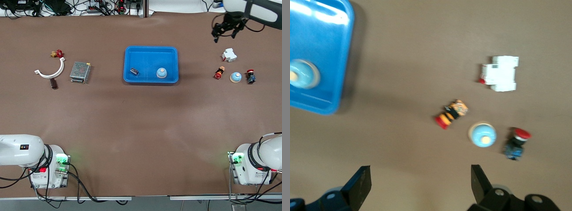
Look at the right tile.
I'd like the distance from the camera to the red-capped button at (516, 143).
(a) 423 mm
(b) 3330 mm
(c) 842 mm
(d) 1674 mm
a
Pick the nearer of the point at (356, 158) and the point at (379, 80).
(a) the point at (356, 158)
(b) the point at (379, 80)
b
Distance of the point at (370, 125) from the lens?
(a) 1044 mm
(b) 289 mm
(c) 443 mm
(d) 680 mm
c
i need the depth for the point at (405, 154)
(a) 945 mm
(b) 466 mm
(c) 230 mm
b
